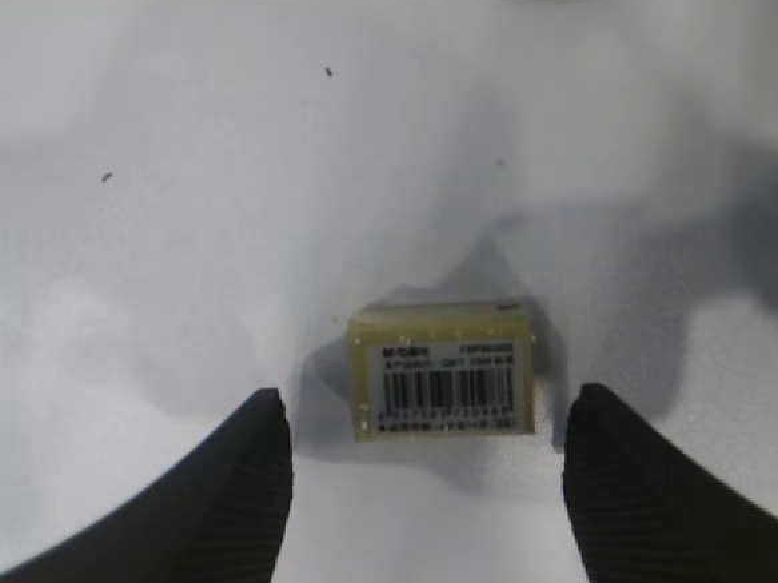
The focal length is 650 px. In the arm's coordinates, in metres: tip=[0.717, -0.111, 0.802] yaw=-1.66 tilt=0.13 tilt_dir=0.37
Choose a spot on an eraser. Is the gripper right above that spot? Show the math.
Eraser: pixel (443, 380)
Where the gripper would land: (423, 405)
Error right in the picture ≈ 0.004 m
Error up in the picture ≈ 0.009 m
Picture right, in the arm's axes = (cos(yaw), sin(yaw)) = (cos(-1.66), sin(-1.66)) = (-0.089, -0.996)
Picture up, in the arm's axes = (-sin(yaw), cos(yaw)) = (0.996, -0.089)
Move = error right · picture right + error up · picture up = 0.004 · (-0.089, -0.996) + 0.009 · (0.996, -0.089) = (0.009, -0.005) m
Target = tip + move = (0.717, -0.111) + (0.009, -0.005) = (0.726, -0.116) m
Length of the move = √(0.009² + (-0.005)²) = 0.010 m
Lined up (within 0.02 m)? 0.010 < 0.02, so yes
